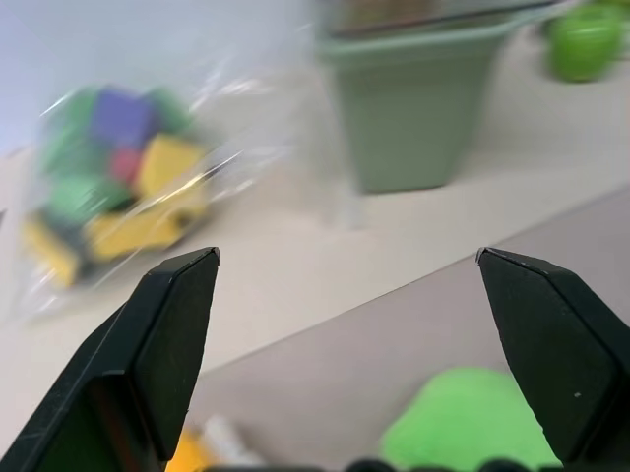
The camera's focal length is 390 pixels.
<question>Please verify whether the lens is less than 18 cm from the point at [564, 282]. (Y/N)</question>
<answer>Y</answer>
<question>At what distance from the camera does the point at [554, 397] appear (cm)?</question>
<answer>7.2 cm</answer>
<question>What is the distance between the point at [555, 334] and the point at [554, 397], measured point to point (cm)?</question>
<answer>1.2 cm</answer>
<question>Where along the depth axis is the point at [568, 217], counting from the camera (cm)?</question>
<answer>31.3 cm</answer>
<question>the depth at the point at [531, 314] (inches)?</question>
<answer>3.1 in</answer>
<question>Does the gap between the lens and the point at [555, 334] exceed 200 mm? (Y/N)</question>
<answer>N</answer>
